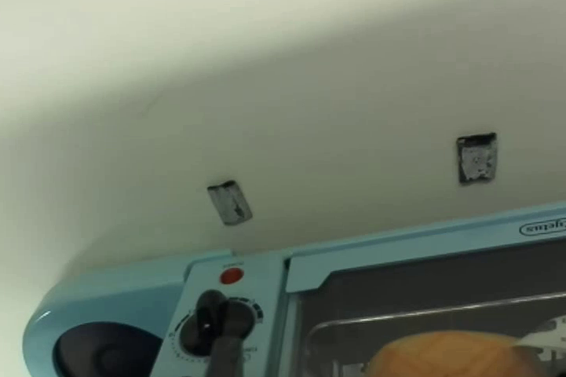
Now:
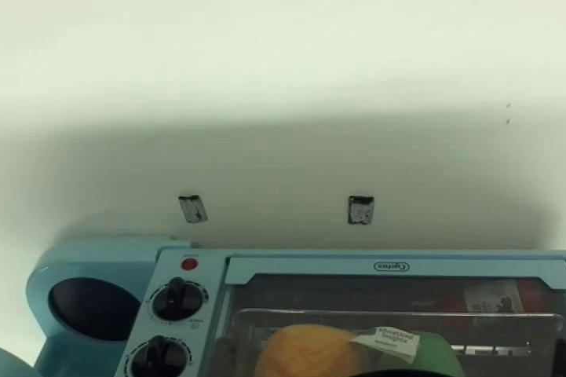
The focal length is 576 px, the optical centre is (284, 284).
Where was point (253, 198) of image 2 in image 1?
[312, 170]
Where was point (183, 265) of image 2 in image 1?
[222, 278]
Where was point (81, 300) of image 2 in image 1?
[98, 357]
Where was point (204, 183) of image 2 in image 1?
[240, 158]
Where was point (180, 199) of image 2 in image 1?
[210, 190]
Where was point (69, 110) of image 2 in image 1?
[39, 80]
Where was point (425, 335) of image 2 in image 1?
out of view
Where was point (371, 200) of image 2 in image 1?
[492, 138]
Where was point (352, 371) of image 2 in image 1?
out of view
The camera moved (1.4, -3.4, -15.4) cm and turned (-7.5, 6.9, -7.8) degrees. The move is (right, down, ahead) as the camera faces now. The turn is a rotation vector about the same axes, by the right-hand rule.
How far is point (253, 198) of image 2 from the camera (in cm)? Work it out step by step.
Match in image 1: (312, 170)
Lens distortion: small
With the camera's turn undone = (312, 170) rotated by (7.5, -6.9, 7.8) degrees = (263, 90)
Shift in y = 90 − 198 = -108 px
Pixels from centre = 90 − 284 = -194 px
Depth = (focal length × move down − pixels from centre × move ahead) / shift = (576 × (-3.4) − (-194) × (-15.4)) / (-108) = (-1958.4 − 2987.6) / (-108) = -4946 / (-108) = 45.8 cm
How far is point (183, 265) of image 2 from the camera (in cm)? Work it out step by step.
Match in image 1: (222, 278)
Lens distortion: small
With the camera's turn undone = (222, 278) rotated by (7.5, -6.9, 7.8) degrees = (156, 188)
Shift in y = 188 − 265 = -77 px
Pixels from centre = 188 − 284 = -96 px
Depth = (focal length × move down − pixels from centre × move ahead) / shift = (576 × (-3.4) − (-96) × (-15.4)) / (-77) = (-1958.4 − 1478.4) / (-77) = -3436.8 / (-77) = 44.6 cm
